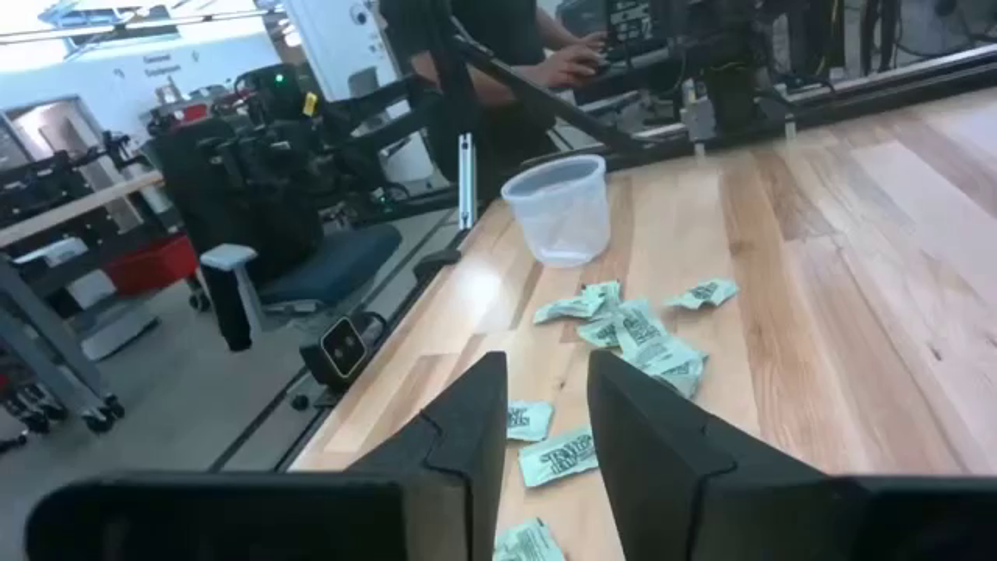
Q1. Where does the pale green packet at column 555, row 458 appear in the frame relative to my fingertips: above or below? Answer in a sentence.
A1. In the frame, the pale green packet at column 555, row 458 is below the fingertips.

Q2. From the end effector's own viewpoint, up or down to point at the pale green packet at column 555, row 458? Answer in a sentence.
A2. Go down.

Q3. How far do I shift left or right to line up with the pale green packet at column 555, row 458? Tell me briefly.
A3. Close to 2.1cm to the right.

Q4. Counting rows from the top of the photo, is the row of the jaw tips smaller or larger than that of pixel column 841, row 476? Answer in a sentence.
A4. The row number is smaller for the jaw tips.

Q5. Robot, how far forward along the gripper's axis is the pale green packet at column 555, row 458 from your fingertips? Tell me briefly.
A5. 14.3cm forward.

